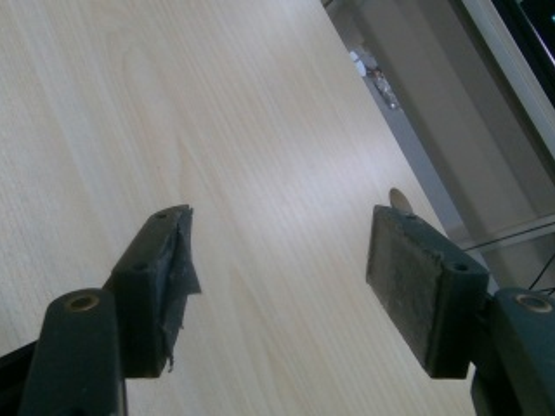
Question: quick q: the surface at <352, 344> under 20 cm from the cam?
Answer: no

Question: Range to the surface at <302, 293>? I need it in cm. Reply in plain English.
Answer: Somewhere near 26.3 cm.

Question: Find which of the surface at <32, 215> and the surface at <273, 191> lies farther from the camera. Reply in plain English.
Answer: The surface at <273, 191> is more distant.

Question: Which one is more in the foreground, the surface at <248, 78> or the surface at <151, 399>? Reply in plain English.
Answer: The surface at <151, 399>, by the look of it.

